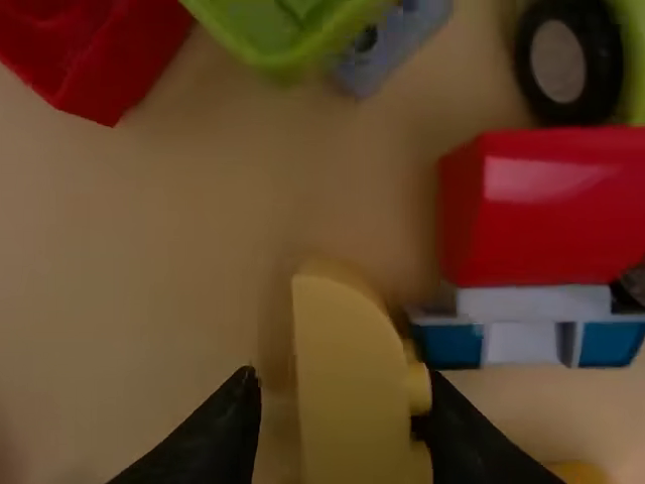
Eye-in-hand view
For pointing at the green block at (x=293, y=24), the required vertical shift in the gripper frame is up.
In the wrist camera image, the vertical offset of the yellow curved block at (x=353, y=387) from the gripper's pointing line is 1.5 centimetres up.
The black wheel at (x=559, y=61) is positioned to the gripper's right.
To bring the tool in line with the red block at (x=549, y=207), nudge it right.
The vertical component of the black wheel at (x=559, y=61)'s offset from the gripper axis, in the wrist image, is 7.2 centimetres up.
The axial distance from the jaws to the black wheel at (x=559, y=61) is 1.8 centimetres.
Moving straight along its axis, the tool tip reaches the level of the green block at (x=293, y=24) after 1.9 centimetres.
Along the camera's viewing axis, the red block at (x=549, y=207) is 6.7 centimetres out.
